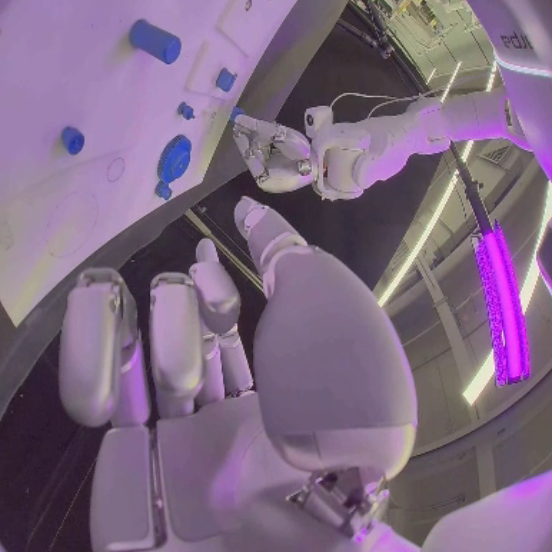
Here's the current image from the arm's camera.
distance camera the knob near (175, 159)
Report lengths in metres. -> Approx. 0.221 m.
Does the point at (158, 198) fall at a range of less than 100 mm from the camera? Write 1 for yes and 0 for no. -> 0
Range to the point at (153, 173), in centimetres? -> Approx. 21.5 cm.
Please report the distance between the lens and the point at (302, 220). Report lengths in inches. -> Approx. 46.1 in.
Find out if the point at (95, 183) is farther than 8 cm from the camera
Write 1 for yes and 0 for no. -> 1
